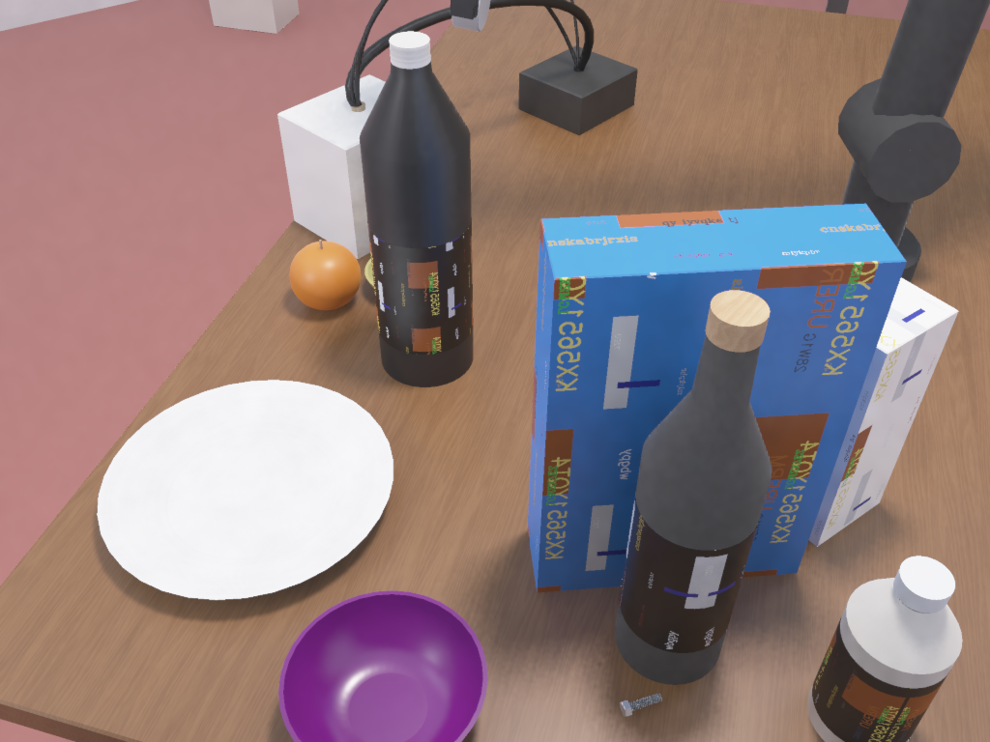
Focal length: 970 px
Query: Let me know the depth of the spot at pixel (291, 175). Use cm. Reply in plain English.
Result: The camera sees the spot at pixel (291, 175) at a depth of 104.8 cm.
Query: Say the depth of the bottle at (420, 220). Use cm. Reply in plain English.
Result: The camera depth at the bottle at (420, 220) is 77.0 cm.
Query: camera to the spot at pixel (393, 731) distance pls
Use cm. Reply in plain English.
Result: From where the picture was taken, the spot at pixel (393, 731) is about 63.8 cm away.
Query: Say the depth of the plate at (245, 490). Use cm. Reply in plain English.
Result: Looking through the camera, the plate at (245, 490) is about 79.3 cm away.
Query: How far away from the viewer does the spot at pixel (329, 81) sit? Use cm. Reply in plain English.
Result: The distance between the lens and the spot at pixel (329, 81) is 273.1 cm.
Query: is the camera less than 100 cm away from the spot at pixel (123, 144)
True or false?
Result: false
